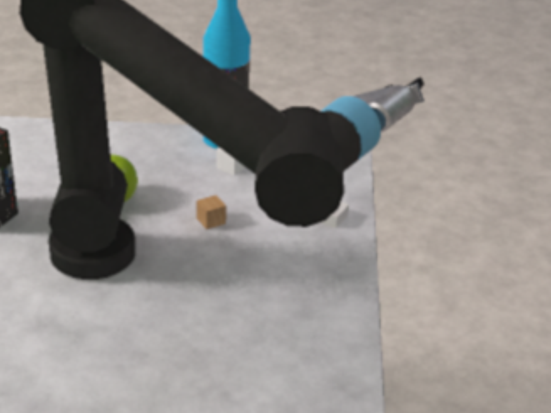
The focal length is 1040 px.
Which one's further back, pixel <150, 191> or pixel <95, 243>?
Pixel <150, 191>
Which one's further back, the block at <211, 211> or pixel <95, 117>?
The block at <211, 211>
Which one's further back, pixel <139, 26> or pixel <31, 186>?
Pixel <31, 186>
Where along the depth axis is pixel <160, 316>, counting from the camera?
Approximately 1.39 m
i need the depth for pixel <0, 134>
Approximately 1.48 m
